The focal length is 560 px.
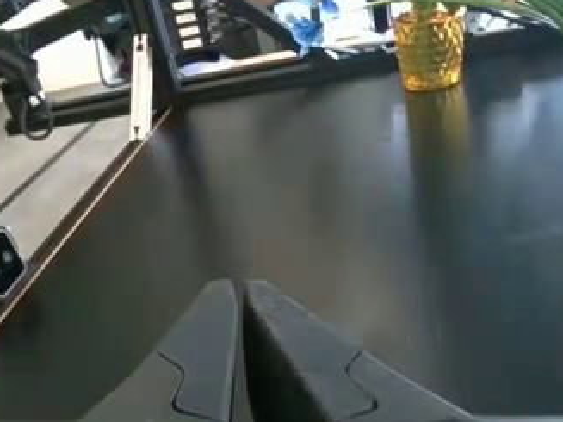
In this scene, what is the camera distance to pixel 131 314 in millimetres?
376

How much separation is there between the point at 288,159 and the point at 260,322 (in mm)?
461

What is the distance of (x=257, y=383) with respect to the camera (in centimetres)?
9.1

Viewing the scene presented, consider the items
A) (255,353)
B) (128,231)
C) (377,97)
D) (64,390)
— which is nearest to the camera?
(255,353)

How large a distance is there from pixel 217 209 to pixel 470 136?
0.23 metres

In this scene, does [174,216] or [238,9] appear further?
[238,9]

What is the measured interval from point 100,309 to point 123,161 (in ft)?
0.93

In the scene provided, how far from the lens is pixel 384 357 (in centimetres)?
30.7

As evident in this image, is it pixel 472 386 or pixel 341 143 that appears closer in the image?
pixel 472 386

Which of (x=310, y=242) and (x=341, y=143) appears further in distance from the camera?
(x=341, y=143)

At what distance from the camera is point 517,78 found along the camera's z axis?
0.60m

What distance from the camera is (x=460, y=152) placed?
0.49 meters

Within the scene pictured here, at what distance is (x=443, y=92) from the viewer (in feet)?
2.02

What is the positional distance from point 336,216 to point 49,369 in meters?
0.23

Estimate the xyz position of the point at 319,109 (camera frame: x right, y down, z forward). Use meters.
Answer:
(0.040, -0.114, 0.645)

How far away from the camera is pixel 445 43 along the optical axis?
0.60 meters

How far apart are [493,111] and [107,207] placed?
0.37 m

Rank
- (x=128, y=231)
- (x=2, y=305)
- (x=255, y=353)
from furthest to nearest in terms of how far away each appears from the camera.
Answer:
(x=128, y=231), (x=2, y=305), (x=255, y=353)

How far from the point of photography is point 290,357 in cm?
7.4

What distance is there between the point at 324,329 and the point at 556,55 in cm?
64.8

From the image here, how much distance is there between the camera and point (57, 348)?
35.5 cm

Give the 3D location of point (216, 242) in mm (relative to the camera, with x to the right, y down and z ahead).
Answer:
(-52, 24, 438)

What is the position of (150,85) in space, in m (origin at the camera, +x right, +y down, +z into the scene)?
(-0.173, -0.166, 0.724)
